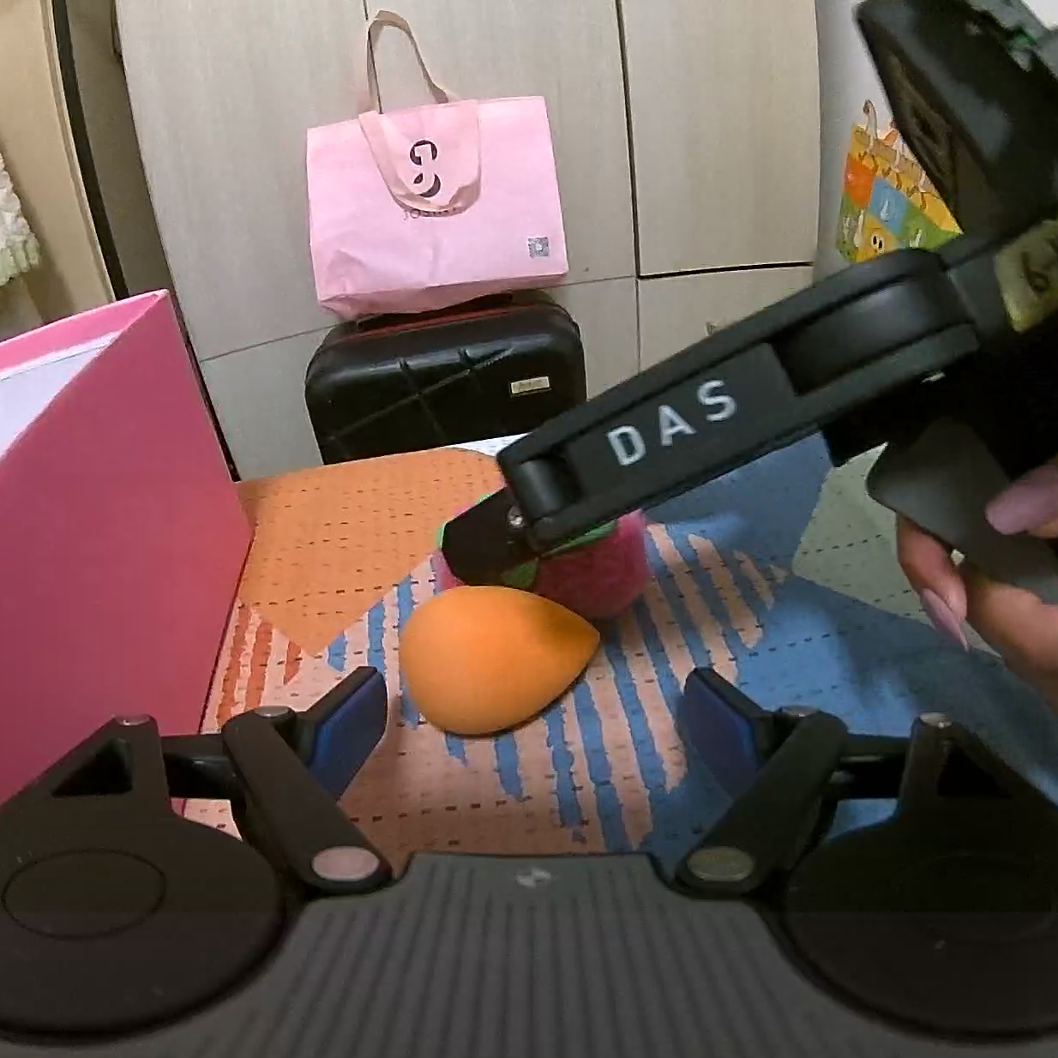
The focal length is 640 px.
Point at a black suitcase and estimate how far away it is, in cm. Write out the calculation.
Pixel: (495, 365)
Edge pixels: (306, 398), (582, 353)
Apparent size = sqrt((582 - 306)^2 + (398 - 353)^2) = 280 px
True size: about 34.6 cm
Distance from the camera = focal length * true size / apparent size = 640 * 34.6 / 280 = 79.1 cm
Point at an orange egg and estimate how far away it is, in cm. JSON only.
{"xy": [485, 659], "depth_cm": 15.8}
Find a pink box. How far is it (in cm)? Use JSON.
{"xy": [57, 465], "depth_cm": 12.2}
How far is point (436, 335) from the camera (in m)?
0.758
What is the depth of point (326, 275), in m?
0.721
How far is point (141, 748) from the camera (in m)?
0.078
